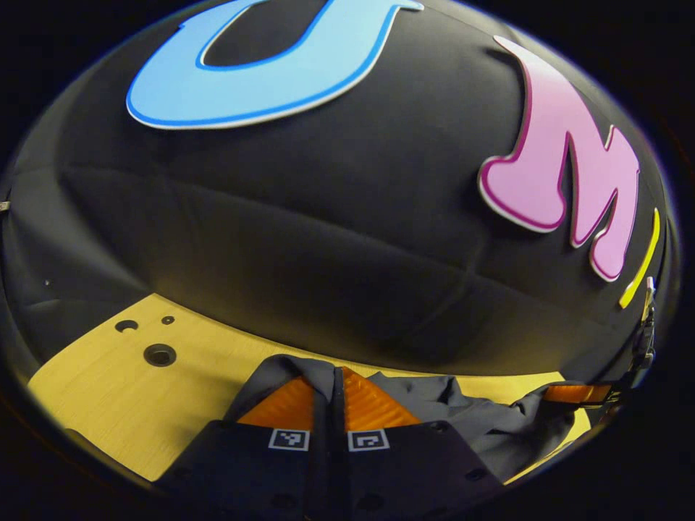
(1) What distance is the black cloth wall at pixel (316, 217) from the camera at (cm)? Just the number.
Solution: 19.5
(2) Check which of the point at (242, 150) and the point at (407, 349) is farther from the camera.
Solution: point at (407, 349)
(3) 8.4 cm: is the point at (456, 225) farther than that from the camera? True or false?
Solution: True.
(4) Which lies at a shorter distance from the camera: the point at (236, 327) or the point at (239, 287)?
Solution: point at (239, 287)
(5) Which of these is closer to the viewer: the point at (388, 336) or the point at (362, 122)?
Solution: point at (362, 122)
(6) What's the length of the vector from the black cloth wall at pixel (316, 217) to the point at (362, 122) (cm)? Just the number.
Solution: 9.9
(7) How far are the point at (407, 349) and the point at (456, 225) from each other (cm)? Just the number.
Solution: 20.3
